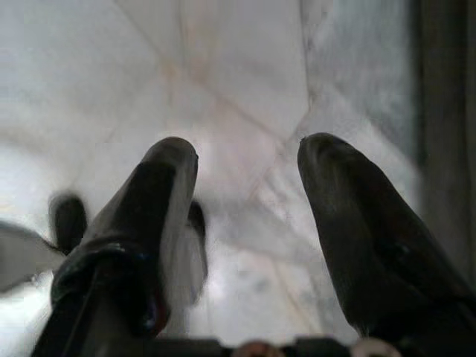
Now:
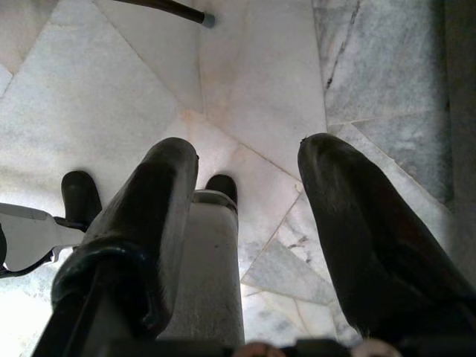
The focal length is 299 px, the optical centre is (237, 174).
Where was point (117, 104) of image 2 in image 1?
[95, 55]
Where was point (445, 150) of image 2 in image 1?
[419, 114]
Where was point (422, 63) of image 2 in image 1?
[399, 27]
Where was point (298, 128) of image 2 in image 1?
[280, 87]
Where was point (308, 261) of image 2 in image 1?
[287, 220]
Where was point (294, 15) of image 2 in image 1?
out of view
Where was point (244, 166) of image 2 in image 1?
[225, 123]
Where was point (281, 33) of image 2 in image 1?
out of view
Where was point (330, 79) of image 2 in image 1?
[311, 39]
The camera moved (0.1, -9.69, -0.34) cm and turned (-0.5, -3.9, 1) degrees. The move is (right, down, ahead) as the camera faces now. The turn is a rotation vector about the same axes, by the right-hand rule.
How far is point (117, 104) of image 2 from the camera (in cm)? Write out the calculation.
In image 1: (95, 55)
Lens distortion: small
Without the rotation = (95, 55) rotated by (0.5, 3.9, -1) degrees = (117, 58)
Disparity in y = 58 − 104 = -46 px
Pixels from centre = 58 − 174 = -116 px
Depth = (focal length × move down − pixels from centre × move ahead) ÷ disparity = (299 × (-9.69) − (-116) × (-0.34)) ÷ (-46) = (-2897.31 − 39.44) ÷ (-46) = -2936.75 ÷ (-46) = 63.8 cm
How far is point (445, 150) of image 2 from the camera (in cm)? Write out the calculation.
In image 1: (419, 114)
Lens distortion: small
Without the rotation = (419, 114) rotated by (0.5, 3.9, -1) degrees = (447, 105)
Disparity in y = 105 − 150 = -45 px
Pixels from centre = 105 − 174 = -69 px
Depth = (focal length × move down − pixels from centre × move ahead) ÷ disparity = (299 × (-9.69) − (-69) × (-0.34)) ÷ (-45) = (-2897.31 − 23.46) ÷ (-45) = -2920.77 ÷ (-45) = 64.9 cm
